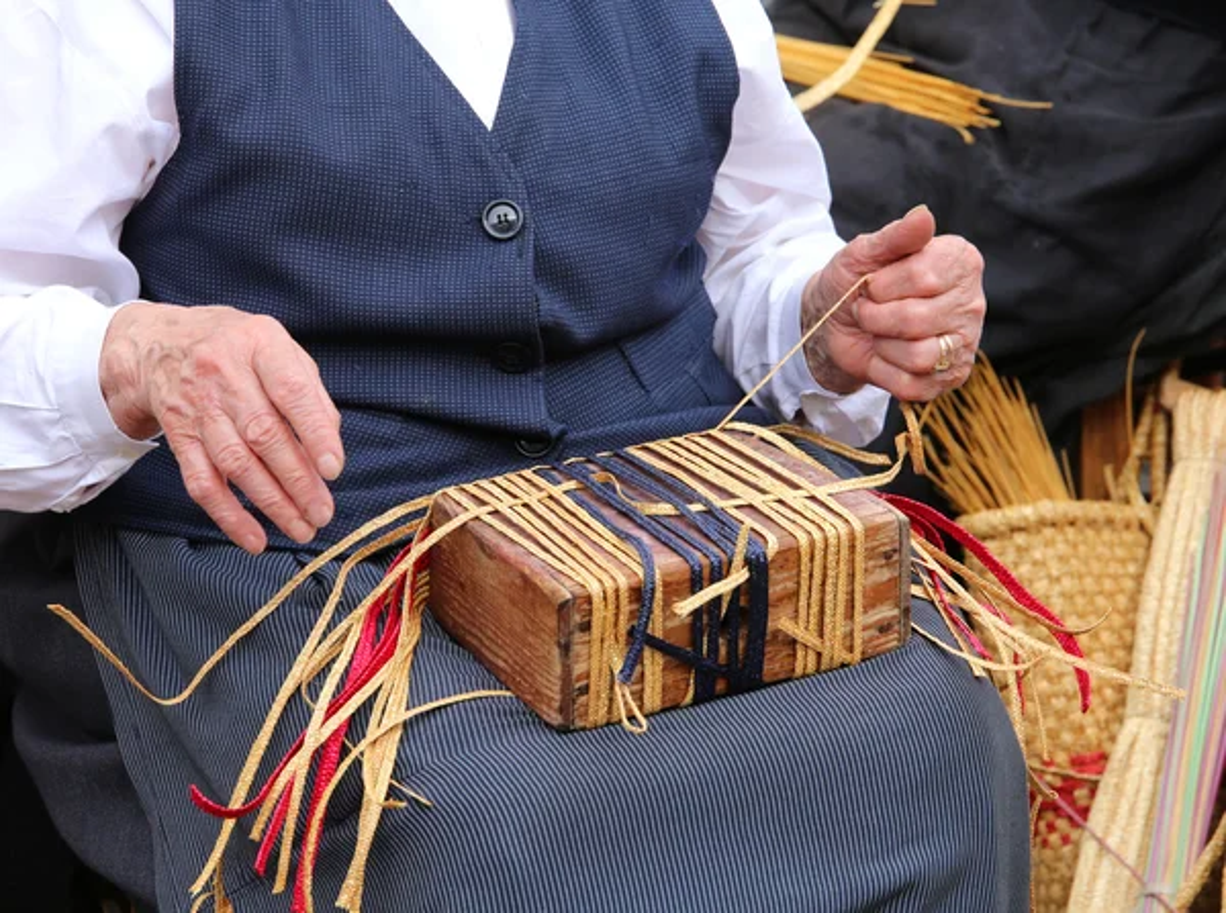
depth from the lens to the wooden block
Close to 1.40 meters.

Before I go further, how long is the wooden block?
0.26 meters, roughly.

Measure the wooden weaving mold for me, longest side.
Around 0.27 meters, longest side.

